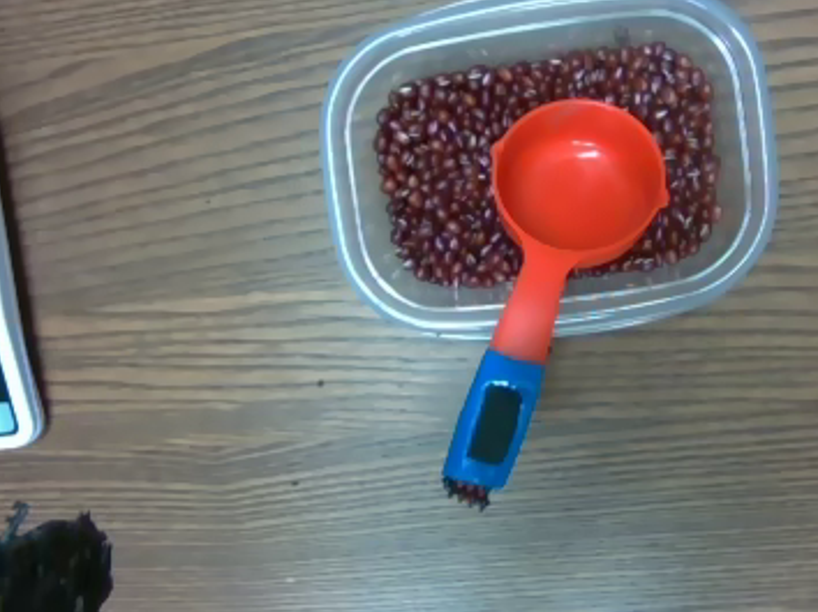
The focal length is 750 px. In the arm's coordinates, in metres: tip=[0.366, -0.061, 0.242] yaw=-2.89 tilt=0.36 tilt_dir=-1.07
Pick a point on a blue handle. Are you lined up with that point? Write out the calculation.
Blue handle: at (493, 421)
Going straight down, the gripper lands at: (525, 350)
Offset right in the picture ~ -0.010 m
Offset up in the picture ~ -0.023 m
Picture right, in the arm's axes = (cos(yaw), sin(yaw)) = (cos(-2.89), sin(-2.89)) = (-0.969, -0.249)
Picture up, in the arm's axes = (-sin(yaw), cos(yaw)) = (0.249, -0.969)
Move = offset right * picture right + offset up * picture up = -0.010 * (-0.969, -0.249) + (-0.023) * (0.249, -0.969) = (0.004, 0.025) m
New position = tip + move = (0.366, -0.061) + (0.004, 0.025) = (0.370, -0.036) m
Distance to move = sqrt(0.004**2 + 0.025**2) = 0.025 m
Lined up (within 0.02 m)? 0.025 >= 0.02, so no
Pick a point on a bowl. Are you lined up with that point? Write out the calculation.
Bowl: at (534, 24)
Going straight down, the gripper lands at: (525, 350)
Offset right in the picture ~ 0.002 m
Offset up in the picture ~ 0.115 m
Picture right, in the arm's axes = (cos(yaw), sin(yaw)) = (cos(-2.89), sin(-2.89)) = (-0.969, -0.249)
Picture up, in the arm's axes = (-sin(yaw), cos(yaw)) = (0.249, -0.969)
Move = offset right * picture right + offset up * picture up = 0.002 * (-0.969, -0.249) + 0.115 * (0.249, -0.969) = (0.027, -0.112) m
New position = tip + move = (0.366, -0.061) + (0.027, -0.112) = (0.393, -0.173) m
Distance to move = sqrt(0.027**2 + (-0.112)**2) = 0.115 m
Lined up (within 0.02 m)? 0.115 >= 0.02, so no
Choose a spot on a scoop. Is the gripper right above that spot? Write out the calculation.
Scoop: at (581, 165)
Going straight down, the gripper lands at: (525, 350)
Offset right in the picture ~ 0.019 m
Offset up in the picture ~ 0.066 m
Picture right, in the arm's axes = (cos(yaw), sin(yaw)) = (cos(-2.89), sin(-2.89)) = (-0.969, -0.249)
Picture up, in the arm's axes = (-sin(yaw), cos(yaw)) = (0.249, -0.969)
Move = offset right * picture right + offset up * picture up = 0.019 * (-0.969, -0.249) + 0.066 * (0.249, -0.969) = (-0.002, -0.069) m
New position = tip + move = (0.366, -0.061) + (-0.002, -0.069) = (0.364, -0.130) m
Distance to move = sqrt((-0.002)**2 + (-0.069)**2) = 0.069 m
Lined up (within 0.02 m)? 0.069 >= 0.02, so no
